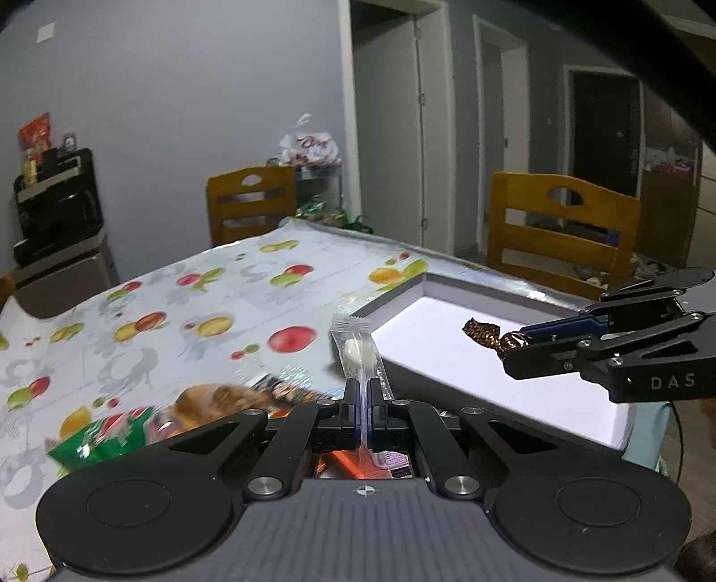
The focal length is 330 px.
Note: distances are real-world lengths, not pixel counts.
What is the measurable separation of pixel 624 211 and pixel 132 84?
183.5cm

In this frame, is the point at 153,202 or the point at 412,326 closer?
the point at 412,326

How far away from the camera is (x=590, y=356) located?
13.0 centimetres

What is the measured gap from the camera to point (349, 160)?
1783 millimetres

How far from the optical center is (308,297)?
1.652 feet

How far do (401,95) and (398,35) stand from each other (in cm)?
54.2

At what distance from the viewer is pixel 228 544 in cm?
4.0

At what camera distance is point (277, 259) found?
2.153ft

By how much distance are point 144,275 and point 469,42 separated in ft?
8.89

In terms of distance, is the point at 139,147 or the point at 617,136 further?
the point at 617,136

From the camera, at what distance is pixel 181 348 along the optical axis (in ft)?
1.30

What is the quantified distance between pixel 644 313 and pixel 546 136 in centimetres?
387.9

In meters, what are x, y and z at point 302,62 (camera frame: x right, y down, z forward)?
(-0.331, -1.257, 1.368)

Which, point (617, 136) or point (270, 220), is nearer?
point (270, 220)

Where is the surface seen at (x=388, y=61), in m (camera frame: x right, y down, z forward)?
(0.176, -1.992, 2.185)

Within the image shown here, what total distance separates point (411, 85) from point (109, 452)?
276.7 cm

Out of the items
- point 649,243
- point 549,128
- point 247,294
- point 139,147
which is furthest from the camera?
point 549,128

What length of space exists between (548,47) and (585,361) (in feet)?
13.96

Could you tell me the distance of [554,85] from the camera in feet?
9.09

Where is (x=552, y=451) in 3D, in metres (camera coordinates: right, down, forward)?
(0.043, 0.033, 0.063)

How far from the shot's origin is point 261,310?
0.48 meters

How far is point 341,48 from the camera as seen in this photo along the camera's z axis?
144.7 cm

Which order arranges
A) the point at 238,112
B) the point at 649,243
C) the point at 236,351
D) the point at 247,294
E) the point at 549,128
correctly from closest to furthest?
the point at 236,351
the point at 247,294
the point at 238,112
the point at 649,243
the point at 549,128
